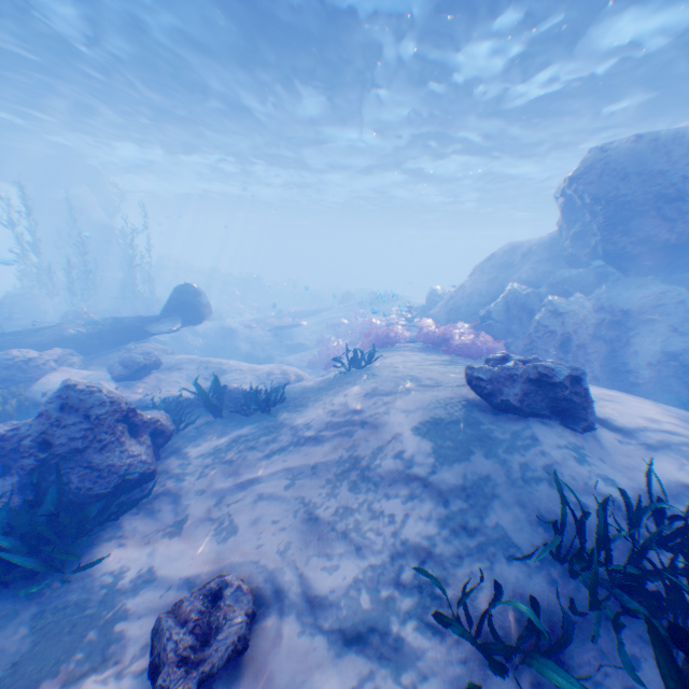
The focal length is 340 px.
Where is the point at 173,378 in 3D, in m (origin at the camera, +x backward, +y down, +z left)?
(-11.85, 1.17, 5.87)

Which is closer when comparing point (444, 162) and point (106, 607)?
point (106, 607)

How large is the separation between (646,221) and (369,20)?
1088 cm

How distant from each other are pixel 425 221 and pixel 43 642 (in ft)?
176

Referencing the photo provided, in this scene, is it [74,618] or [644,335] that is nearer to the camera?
[74,618]

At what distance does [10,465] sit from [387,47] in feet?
55.0

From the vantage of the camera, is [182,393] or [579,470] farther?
[182,393]

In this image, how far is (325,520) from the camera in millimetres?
4922

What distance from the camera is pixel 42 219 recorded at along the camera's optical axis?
95.3ft

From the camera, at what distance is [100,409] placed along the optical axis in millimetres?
5895

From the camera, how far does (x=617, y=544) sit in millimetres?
4238

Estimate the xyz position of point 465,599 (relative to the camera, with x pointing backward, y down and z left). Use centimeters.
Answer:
(-384, 284, -135)

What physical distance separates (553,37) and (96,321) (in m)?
19.5

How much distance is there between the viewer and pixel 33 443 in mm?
5469

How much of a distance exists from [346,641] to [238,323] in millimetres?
25864

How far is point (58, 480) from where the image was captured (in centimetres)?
542

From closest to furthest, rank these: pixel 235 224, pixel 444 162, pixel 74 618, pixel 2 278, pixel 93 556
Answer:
pixel 74 618
pixel 93 556
pixel 444 162
pixel 2 278
pixel 235 224

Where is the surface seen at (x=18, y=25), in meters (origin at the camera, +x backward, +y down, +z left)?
(-12.82, -11.88, 12.12)

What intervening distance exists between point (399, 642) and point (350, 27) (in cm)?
1639

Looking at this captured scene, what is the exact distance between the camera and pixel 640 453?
5.36m

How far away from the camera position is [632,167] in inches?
385

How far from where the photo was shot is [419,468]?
532 cm

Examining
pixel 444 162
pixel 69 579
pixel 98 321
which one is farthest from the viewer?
pixel 444 162
